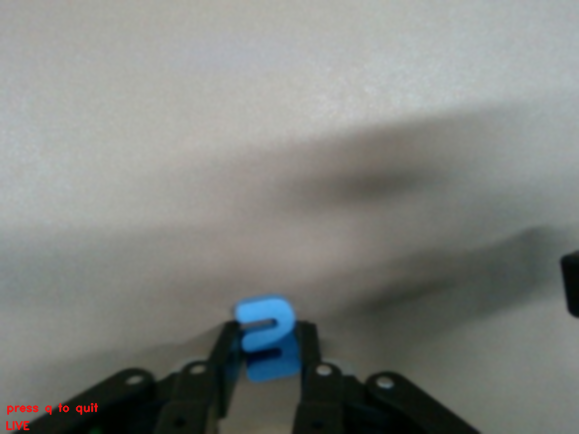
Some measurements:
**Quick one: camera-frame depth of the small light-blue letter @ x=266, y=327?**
15 centimeters

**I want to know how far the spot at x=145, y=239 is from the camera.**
15 centimeters

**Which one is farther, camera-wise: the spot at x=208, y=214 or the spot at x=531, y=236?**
The spot at x=531, y=236

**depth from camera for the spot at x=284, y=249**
16 centimeters

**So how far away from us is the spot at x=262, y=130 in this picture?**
15 centimeters

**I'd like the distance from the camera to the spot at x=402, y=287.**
17 centimeters

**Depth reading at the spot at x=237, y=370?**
15 centimeters

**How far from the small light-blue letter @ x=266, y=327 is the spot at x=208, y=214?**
6 centimeters

